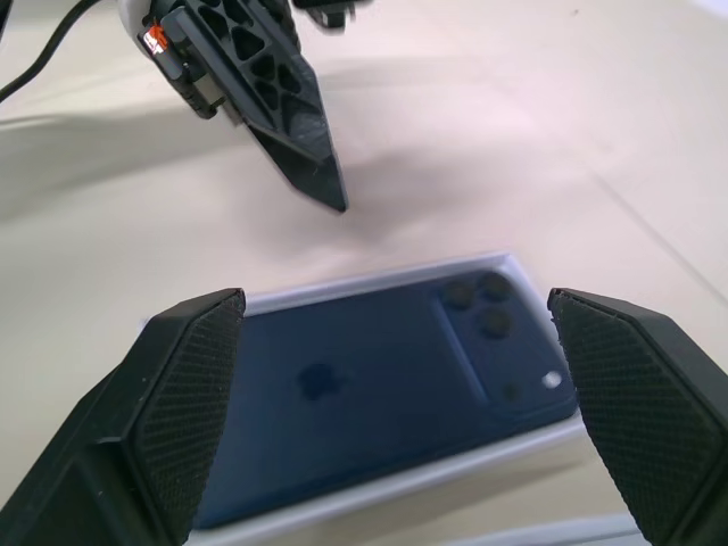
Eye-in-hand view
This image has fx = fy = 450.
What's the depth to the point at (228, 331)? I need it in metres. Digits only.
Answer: 0.091
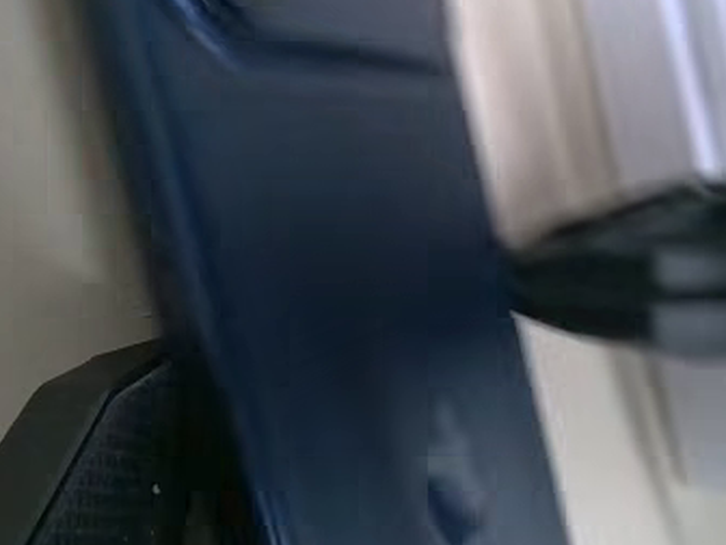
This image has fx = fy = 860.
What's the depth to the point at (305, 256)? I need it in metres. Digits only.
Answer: 0.098
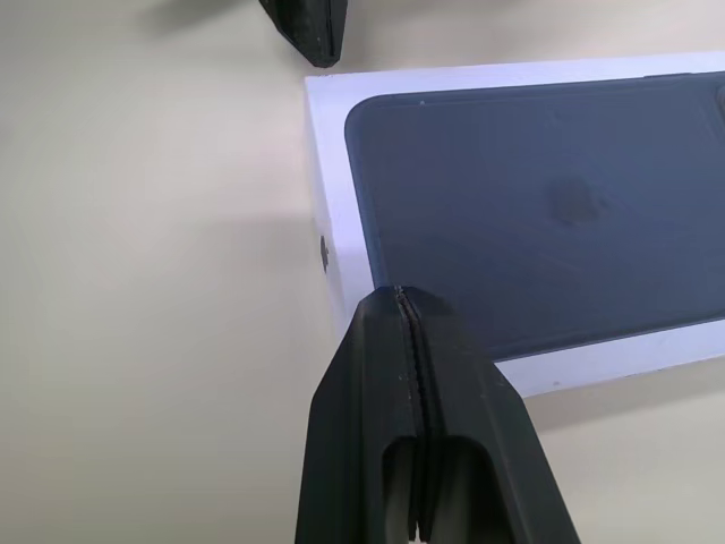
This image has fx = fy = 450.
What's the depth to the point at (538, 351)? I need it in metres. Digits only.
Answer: 0.102
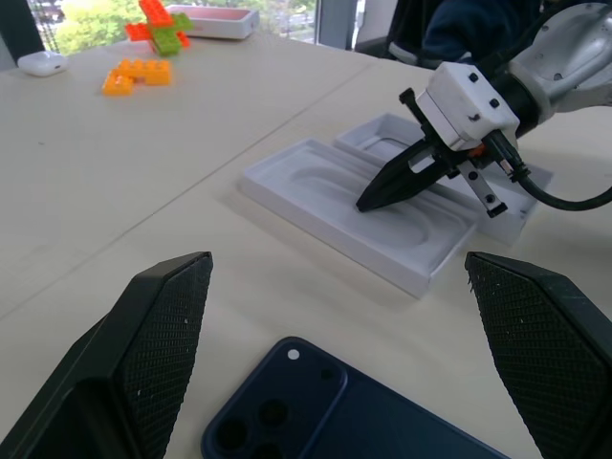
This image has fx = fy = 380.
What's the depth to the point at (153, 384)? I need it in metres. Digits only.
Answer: 0.066
